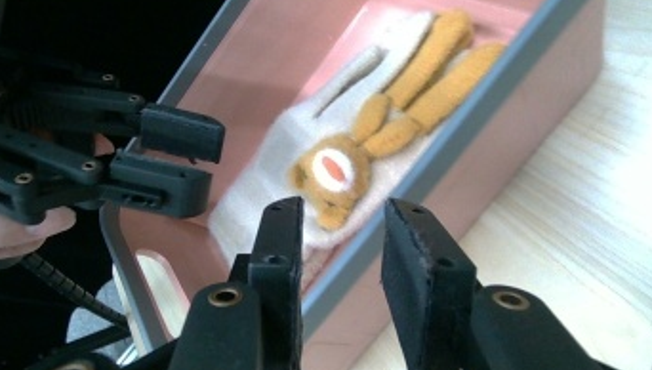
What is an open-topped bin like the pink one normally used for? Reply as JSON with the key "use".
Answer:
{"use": "storing or carrying items"}
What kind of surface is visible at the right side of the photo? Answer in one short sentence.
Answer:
It is a pale, light-coloured surface with a wood-like grain.
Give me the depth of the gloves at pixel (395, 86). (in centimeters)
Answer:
Approx. 24.0 cm.
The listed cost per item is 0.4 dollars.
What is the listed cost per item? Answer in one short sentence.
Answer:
The listed cost per item is 0.4 dollars.
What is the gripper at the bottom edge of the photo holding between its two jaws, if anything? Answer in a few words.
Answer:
Nothing, its jaws are empty
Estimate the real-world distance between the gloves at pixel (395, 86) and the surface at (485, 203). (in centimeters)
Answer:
Approx. 8.1 cm.
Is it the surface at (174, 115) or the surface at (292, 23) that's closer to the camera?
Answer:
The surface at (174, 115).
